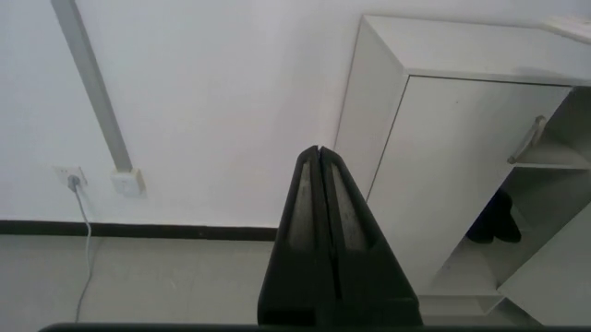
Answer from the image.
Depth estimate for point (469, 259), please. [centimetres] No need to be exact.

100 centimetres.

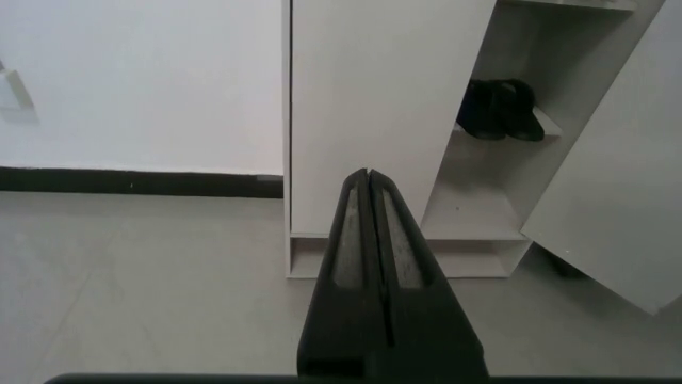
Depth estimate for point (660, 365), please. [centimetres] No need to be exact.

76 centimetres.

